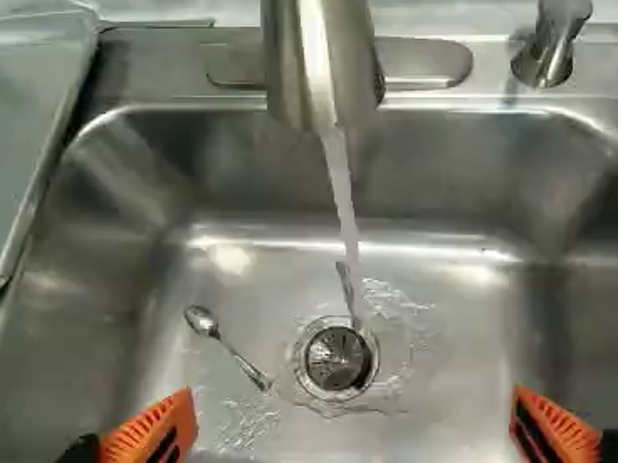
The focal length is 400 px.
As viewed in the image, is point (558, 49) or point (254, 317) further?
point (254, 317)

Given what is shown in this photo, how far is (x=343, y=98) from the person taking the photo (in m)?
0.17

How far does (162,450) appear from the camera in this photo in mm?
146

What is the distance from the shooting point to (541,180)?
0.41 m

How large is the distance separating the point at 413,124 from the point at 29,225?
1.213 feet

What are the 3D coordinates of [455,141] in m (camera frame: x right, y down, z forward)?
(0.147, -0.088, 0.409)

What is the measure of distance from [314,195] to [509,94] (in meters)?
0.24

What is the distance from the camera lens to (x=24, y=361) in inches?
15.00

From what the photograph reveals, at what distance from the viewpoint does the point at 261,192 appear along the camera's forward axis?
52.9cm

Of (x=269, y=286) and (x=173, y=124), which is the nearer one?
(x=173, y=124)

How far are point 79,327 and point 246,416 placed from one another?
8.48 inches

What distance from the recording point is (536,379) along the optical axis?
1.362 feet

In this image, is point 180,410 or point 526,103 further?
point 526,103

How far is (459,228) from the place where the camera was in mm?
507

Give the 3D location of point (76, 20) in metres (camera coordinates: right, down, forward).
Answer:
(-0.247, -0.220, 0.499)

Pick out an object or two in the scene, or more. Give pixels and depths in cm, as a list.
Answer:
- sink (519, 280): 48.1 cm

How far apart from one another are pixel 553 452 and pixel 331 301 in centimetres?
42.3

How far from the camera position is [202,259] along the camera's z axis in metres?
0.59
